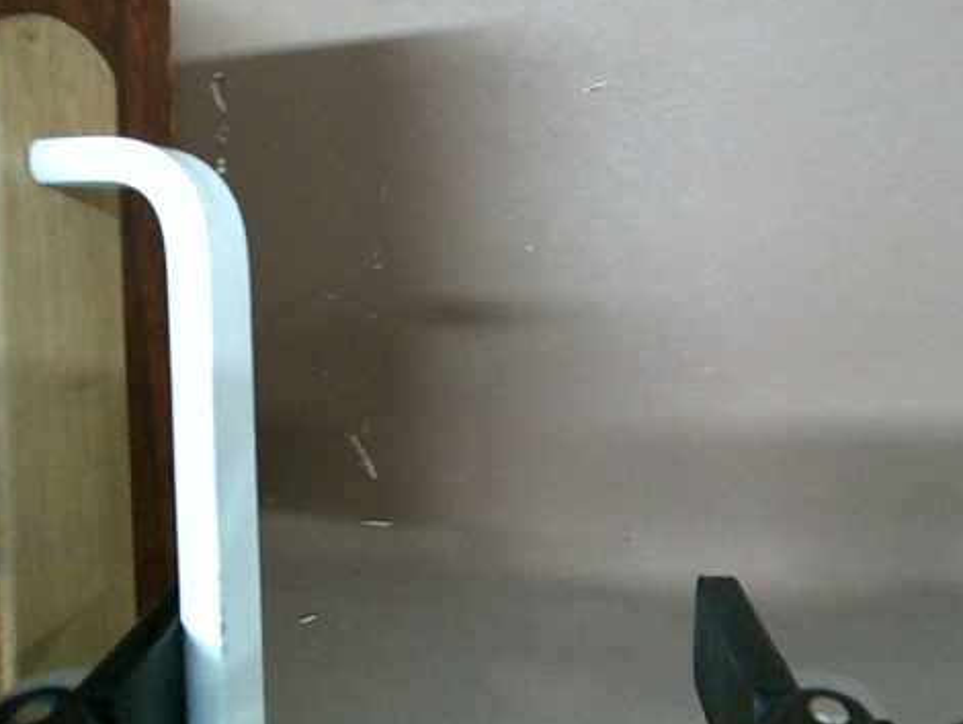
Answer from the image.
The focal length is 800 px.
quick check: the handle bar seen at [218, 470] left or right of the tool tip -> Should be left.
